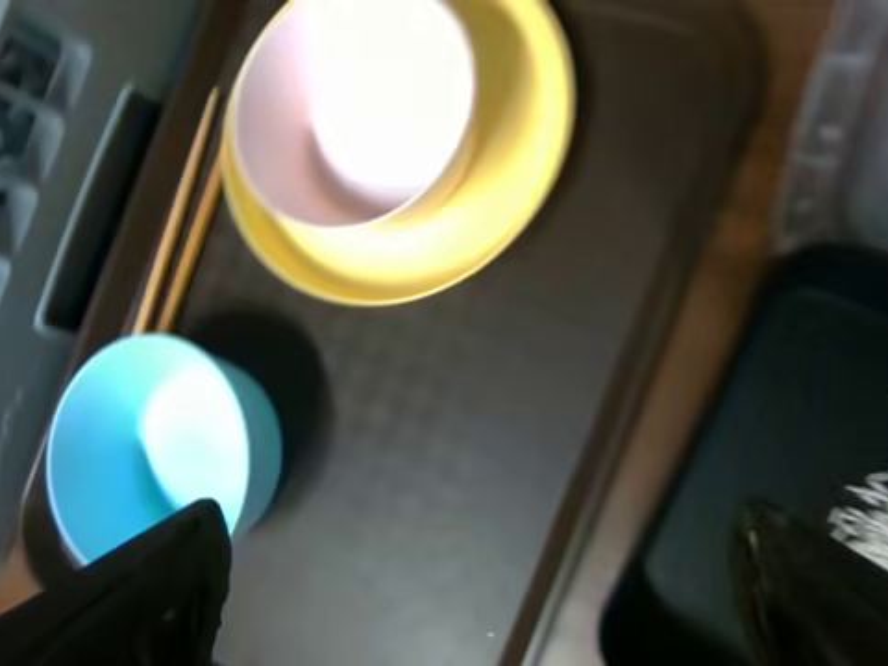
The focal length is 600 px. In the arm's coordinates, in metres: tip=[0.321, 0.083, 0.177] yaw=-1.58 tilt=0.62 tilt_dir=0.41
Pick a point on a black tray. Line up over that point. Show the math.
Black tray: at (872, 332)
Spot straight below the gripper: (581, 460)
Gap right in the picture ≈ 0.118 m
Gap up in the picture ≈ 0.055 m
Picture right, in the arm's axes = (cos(yaw), sin(yaw)) = (cos(-1.58), sin(-1.58)) = (-0.009, -1.000)
Picture up, in the arm's axes = (-sin(yaw), cos(yaw)) = (1.000, -0.009)
Move = gap right × picture right + gap up × picture up = 0.118 × (-0.009, -1.000) + 0.055 × (1.000, -0.009) = (0.054, -0.118) m
Target = tip + move = (0.321, 0.083) + (0.054, -0.118) = (0.375, -0.035) m
Distance to move = √(0.054² + (-0.118)²) = 0.130 m
Lined up to begin with (within 0.02 m)? 0.130 ≥ 0.02, so no
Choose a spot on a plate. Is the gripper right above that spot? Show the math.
Plate: at (387, 261)
Spot straight below the gripper: (581, 460)
Gap right in the picture ≈ -0.095 m
Gap up in the picture ≈ 0.096 m
Picture right, in the arm's axes = (cos(yaw), sin(yaw)) = (cos(-1.58), sin(-1.58)) = (-0.009, -1.000)
Picture up, in the arm's axes = (-sin(yaw), cos(yaw)) = (1.000, -0.009)
Move = gap right × picture right + gap up × picture up = -0.095 × (-0.009, -1.000) + 0.096 × (1.000, -0.009) = (0.097, 0.094) m
Target = tip + move = (0.321, 0.083) + (0.097, 0.094) = (0.418, 0.177) m
Distance to move = √(0.097² + 0.094²) = 0.135 m
Lined up (within 0.02 m)? 0.135 ≥ 0.02, so no
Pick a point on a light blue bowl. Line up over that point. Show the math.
Light blue bowl: at (165, 437)
Spot straight below the gripper: (581, 460)
Gap right in the picture ≈ -0.227 m
Gap up in the picture ≈ 0.005 m
Picture right, in the arm's axes = (cos(yaw), sin(yaw)) = (cos(-1.58), sin(-1.58)) = (-0.009, -1.000)
Picture up, in the arm's axes = (-sin(yaw), cos(yaw)) = (1.000, -0.009)
Move = gap right × picture right + gap up × picture up = -0.227 × (-0.009, -1.000) + 0.005 × (1.000, -0.009) = (0.007, 0.227) m
Target = tip + move = (0.321, 0.083) + (0.007, 0.227) = (0.328, 0.310) m
Distance to move = √(0.007² + 0.227²) = 0.227 m
Lined up to begin with (within 0.02 m)? 0.227 ≥ 0.02, so no
